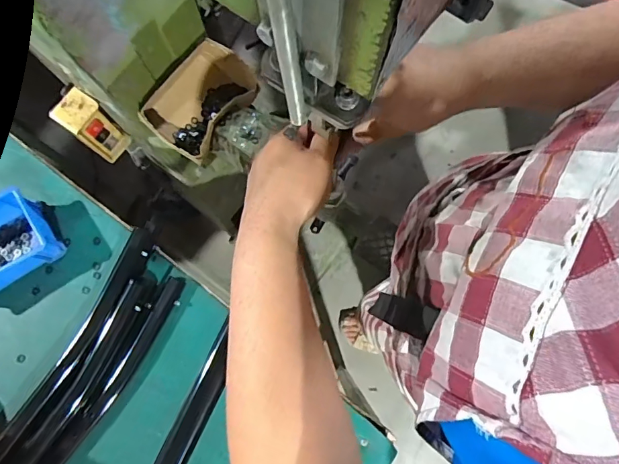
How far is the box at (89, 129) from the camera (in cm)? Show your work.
Endpoints: (60, 100), (126, 151)
True size ~ 11.5 cm
Apparent size = sqrt((126 - 60)**2 + (151 - 100)**2) = 83 px
Focal length ~ 440 px
Depth = focal length * true size / apparent size = 440 * 11.5 / 83 = 61.0 cm
